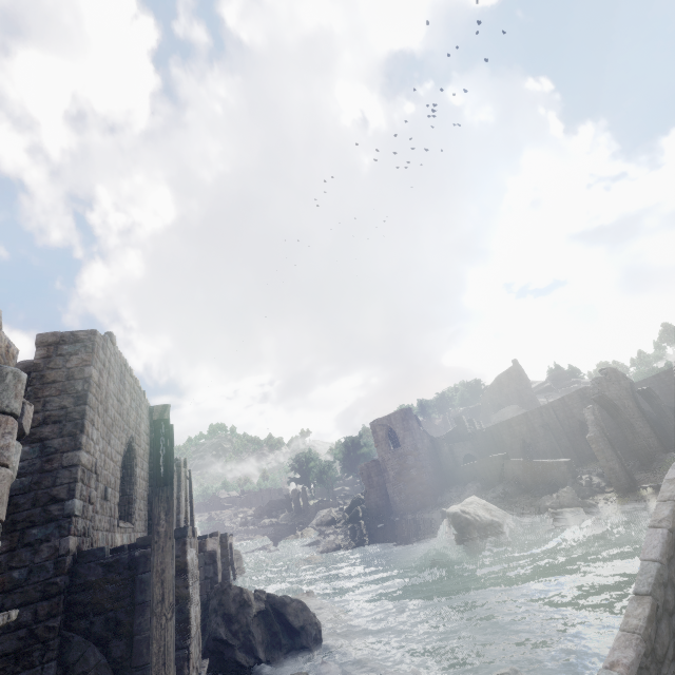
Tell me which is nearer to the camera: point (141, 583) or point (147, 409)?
point (141, 583)

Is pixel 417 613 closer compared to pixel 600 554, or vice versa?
pixel 417 613

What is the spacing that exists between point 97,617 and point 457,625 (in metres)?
13.1

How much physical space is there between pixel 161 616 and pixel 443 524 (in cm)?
2961

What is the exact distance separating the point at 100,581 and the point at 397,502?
38865 millimetres

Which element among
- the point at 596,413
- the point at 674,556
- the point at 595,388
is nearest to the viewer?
the point at 674,556

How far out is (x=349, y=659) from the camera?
35.3ft

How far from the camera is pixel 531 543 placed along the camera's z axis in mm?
21859

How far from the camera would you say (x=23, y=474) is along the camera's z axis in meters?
7.44

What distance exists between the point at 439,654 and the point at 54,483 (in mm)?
12572

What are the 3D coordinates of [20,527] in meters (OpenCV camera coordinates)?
(-6.58, 3.96, 7.01)

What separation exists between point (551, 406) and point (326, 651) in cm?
3576

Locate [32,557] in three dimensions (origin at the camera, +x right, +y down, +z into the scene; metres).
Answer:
(-6.19, 4.46, 6.84)

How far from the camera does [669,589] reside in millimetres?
5547

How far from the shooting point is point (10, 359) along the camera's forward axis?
4.91 meters

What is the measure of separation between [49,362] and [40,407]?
1.20m

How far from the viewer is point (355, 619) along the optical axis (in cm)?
1367

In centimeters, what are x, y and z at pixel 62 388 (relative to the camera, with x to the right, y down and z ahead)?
(-686, 128, 843)

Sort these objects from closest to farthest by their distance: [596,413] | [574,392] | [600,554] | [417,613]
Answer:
[417,613], [600,554], [596,413], [574,392]

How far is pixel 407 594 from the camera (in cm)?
1903

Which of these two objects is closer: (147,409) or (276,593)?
(147,409)

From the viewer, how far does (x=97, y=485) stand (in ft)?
32.0

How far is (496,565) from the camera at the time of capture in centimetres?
2067
